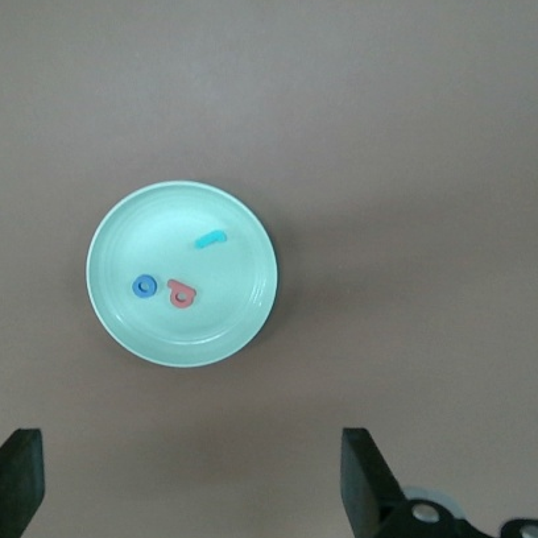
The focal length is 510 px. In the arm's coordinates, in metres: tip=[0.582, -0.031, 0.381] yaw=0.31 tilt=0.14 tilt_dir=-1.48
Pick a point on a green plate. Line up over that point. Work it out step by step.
Green plate: pixel (124, 235)
Going straight down, the gripper lands at: (226, 225)
Offset right in the image ~ -0.108 m
Offset up in the image ~ -0.009 m
Image right, in the arm's axes = (cos(yaw), sin(yaw)) = (cos(0.31), sin(0.31)) = (0.952, 0.305)
Image up, in the arm's axes = (-sin(yaw), cos(yaw)) = (-0.305, 0.952)
Move = offset right * image right + offset up * image up = -0.108 * (0.952, 0.305) + (-0.009) * (-0.305, 0.952) = (-0.100, -0.042) m
Target = tip + move = (0.582, -0.031) + (-0.100, -0.042) = (0.482, -0.073) m
Distance to move = sqrt((-0.100)**2 + (-0.042)**2) = 0.108 m
Lined up to begin with (within 0.02 m)? 0.108 >= 0.02, so no
